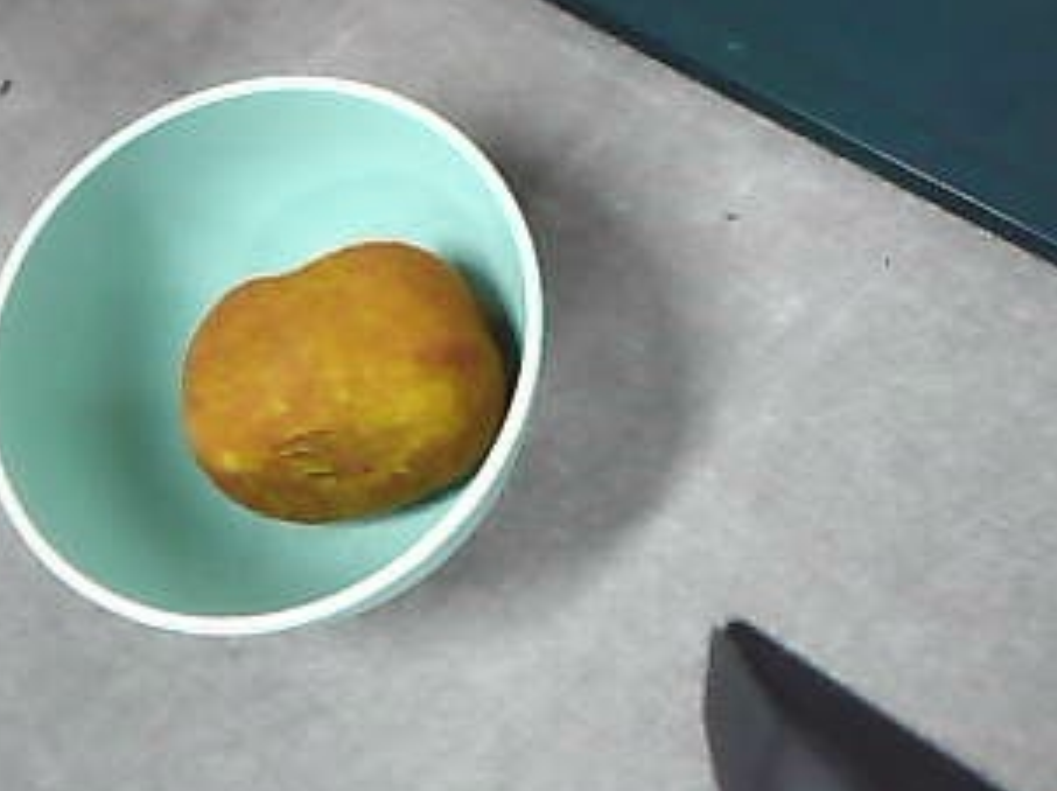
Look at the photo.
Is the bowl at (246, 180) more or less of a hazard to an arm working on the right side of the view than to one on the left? less
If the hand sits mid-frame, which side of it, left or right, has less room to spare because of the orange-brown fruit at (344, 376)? left
